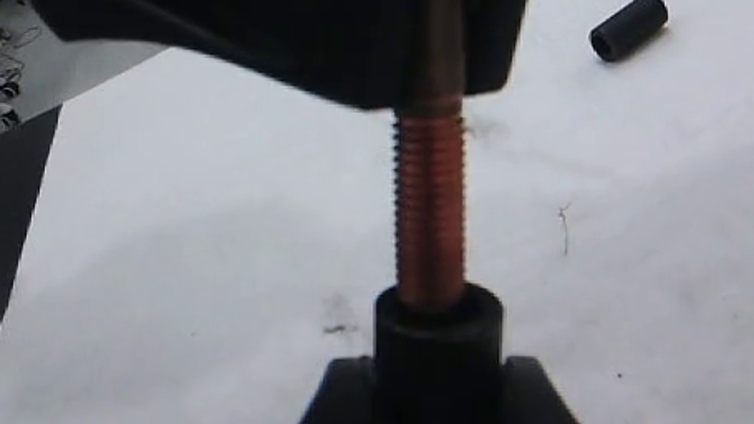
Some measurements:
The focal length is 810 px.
Q1. Would the short black sleeve at (630, 25) turn out narrow enough for fingers spreading to 0.04 meters?
A1. Yes

Q2. Does the short black sleeve at (630, 25) have to shift right or left so it's in the horizontal middle of the photo?
A2. Left

